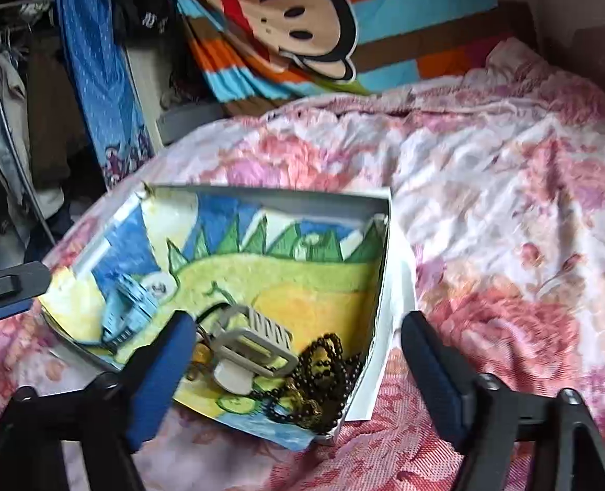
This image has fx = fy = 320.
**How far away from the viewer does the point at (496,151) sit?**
54.0cm or so.

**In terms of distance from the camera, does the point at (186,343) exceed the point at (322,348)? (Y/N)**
N

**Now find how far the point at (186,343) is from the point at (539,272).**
roughly 31.7cm

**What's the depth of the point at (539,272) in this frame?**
Depth: 25.7cm.

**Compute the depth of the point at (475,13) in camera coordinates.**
102.8cm, roughly.

